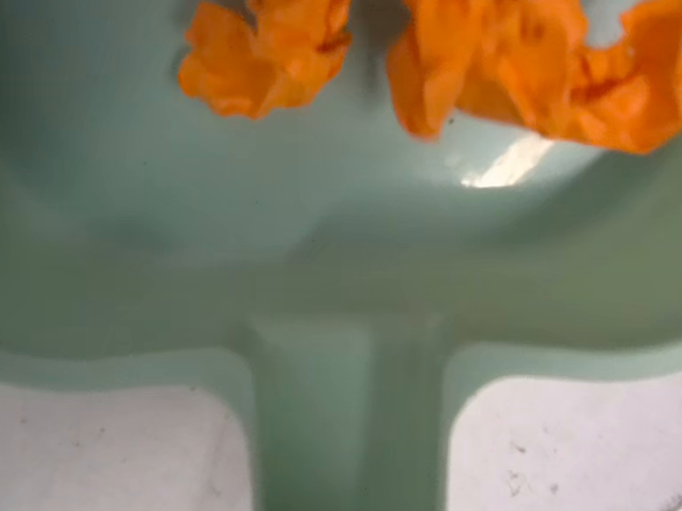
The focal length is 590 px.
Question: Tell me how far into the scene the surface at (607, 400) sits, measured from the camera.
A. 2.9 centimetres
B. 4.8 centimetres
C. 12.6 centimetres
D. 7.7 centimetres
Answer: C

Question: Let me know the depth of the surface at (454, 390).
A. 16.2 centimetres
B. 7.5 centimetres
Answer: B

Question: Find the distance between the surface at (23, 506) and the camera.
A. 1.8 centimetres
B. 3.4 centimetres
C. 12.7 centimetres
D. 6.6 centimetres
Answer: C

Question: Roughly how far is the surface at (107, 488) from the surface at (454, 390) in the actual scene?
A. 5.5 centimetres
B. 13.3 centimetres
C. 8.6 centimetres
Answer: C

